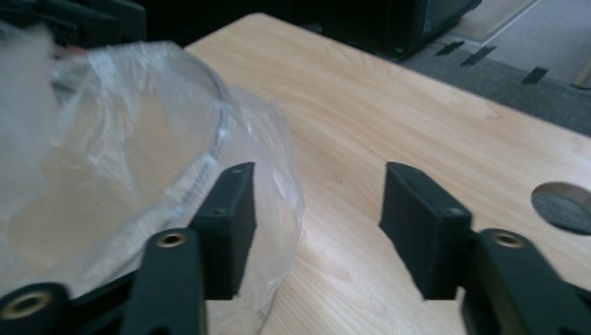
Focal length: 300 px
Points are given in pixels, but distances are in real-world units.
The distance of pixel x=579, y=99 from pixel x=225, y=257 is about 1.544m.
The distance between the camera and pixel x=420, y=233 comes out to 0.076m.
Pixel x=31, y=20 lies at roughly 0.176m from the camera.
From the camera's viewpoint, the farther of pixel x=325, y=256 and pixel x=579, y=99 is pixel x=579, y=99.
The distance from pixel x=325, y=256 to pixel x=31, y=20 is 0.247m.
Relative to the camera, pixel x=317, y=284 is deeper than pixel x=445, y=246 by 0.160m.
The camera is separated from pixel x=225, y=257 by 0.071m.
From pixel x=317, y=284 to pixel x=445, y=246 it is 0.176m.
